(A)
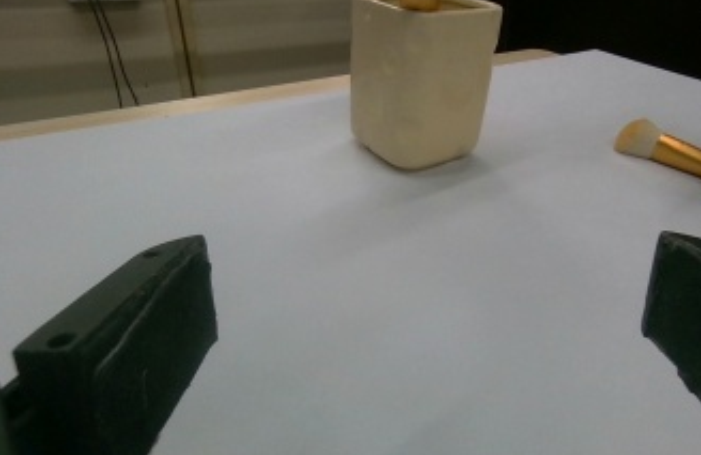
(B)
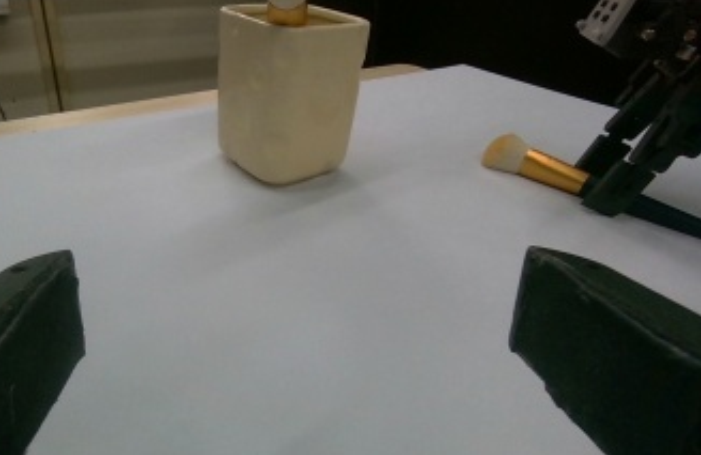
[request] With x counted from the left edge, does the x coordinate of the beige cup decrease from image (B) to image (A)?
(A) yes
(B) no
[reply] B
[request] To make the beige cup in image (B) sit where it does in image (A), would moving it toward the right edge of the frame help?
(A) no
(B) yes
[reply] B
